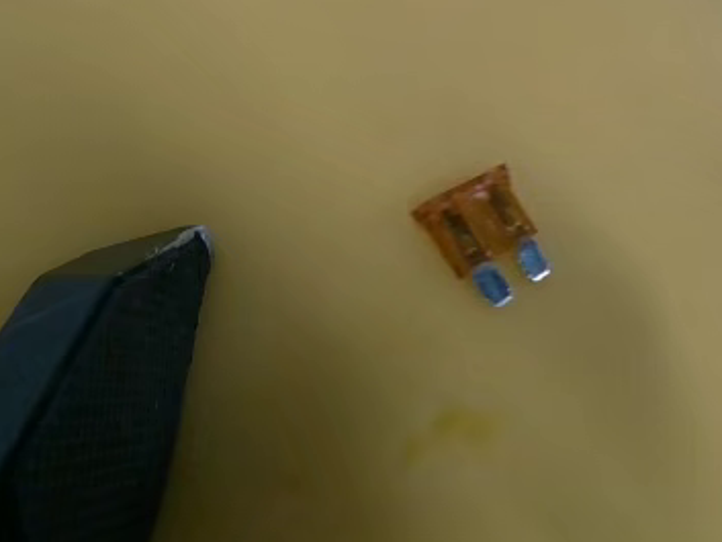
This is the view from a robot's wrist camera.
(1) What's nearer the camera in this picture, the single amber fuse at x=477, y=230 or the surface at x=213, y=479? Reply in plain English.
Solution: It looks like the surface at x=213, y=479 is nearer.
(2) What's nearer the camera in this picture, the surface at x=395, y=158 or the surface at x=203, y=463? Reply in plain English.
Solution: It looks like the surface at x=203, y=463 is nearer.
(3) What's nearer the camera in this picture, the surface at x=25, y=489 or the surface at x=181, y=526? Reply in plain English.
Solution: It looks like the surface at x=25, y=489 is nearer.
